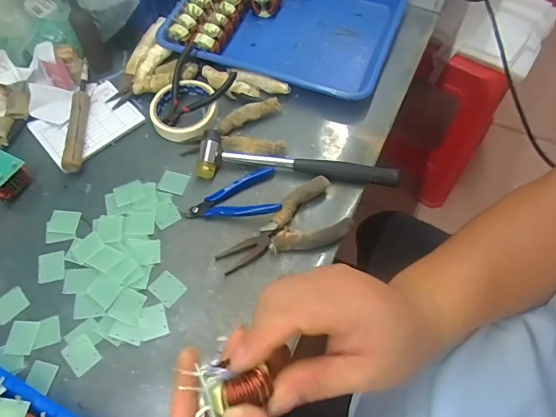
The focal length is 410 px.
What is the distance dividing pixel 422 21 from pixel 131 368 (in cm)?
64.9

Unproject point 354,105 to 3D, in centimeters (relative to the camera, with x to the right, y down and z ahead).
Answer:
(10.7, -14.7, 59.6)

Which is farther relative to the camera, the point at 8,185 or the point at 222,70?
the point at 222,70

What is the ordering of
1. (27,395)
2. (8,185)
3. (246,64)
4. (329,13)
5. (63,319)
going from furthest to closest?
(329,13) → (246,64) → (8,185) → (63,319) → (27,395)

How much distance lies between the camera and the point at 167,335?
1.428ft

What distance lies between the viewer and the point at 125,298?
0.448 meters

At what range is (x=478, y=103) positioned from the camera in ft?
3.551

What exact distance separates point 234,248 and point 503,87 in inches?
34.40

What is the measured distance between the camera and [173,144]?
0.553 meters

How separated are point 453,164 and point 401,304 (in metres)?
1.104

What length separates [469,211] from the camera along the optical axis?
4.532ft

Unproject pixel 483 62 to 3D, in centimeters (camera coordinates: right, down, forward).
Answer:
(47.6, -34.0, 100.0)

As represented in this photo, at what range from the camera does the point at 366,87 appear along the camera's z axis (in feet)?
1.895

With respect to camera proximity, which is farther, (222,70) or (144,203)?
(222,70)

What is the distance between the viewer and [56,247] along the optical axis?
481mm

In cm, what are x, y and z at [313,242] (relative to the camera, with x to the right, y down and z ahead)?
(4.0, 3.9, 47.7)

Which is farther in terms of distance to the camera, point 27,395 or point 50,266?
point 50,266

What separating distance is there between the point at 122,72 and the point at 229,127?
20.2 centimetres

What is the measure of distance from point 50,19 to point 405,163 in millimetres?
987

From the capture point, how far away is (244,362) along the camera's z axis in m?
0.236

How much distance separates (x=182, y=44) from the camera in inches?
24.00

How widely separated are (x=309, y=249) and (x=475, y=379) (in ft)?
0.698

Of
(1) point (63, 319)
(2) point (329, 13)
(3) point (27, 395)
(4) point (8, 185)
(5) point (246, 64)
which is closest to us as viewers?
(3) point (27, 395)
